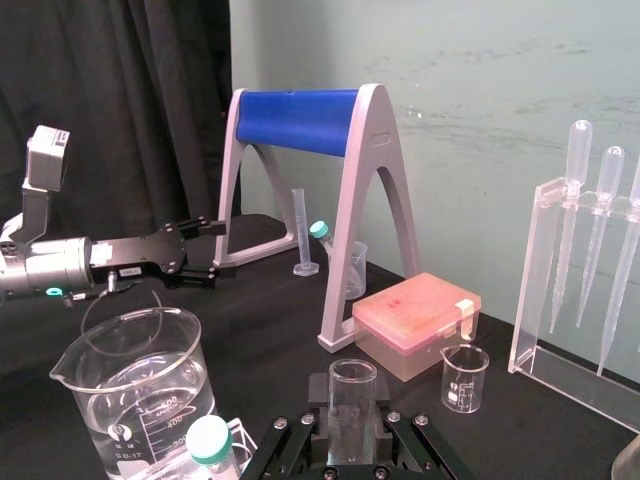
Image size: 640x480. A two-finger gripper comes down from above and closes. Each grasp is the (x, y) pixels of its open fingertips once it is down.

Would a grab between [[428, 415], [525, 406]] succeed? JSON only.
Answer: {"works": false, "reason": "slips"}

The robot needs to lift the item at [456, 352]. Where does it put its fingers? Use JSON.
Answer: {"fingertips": [[427, 376], [497, 389]]}

